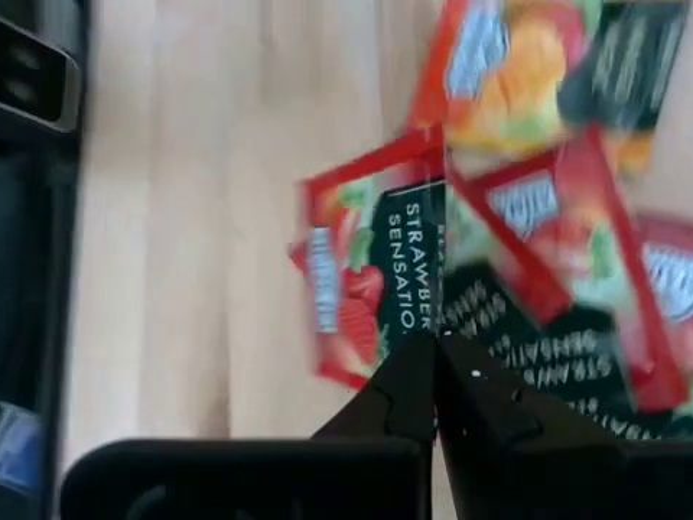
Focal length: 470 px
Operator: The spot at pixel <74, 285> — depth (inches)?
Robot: About 8.9 inches.
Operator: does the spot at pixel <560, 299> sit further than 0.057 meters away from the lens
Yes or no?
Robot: yes
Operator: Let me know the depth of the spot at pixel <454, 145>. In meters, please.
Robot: Maybe 0.149 meters.
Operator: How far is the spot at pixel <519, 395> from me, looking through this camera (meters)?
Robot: 0.069 meters.
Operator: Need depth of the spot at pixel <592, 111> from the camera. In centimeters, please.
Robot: I'd say 13.0 centimeters.
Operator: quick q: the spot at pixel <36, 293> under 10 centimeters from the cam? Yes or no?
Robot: no
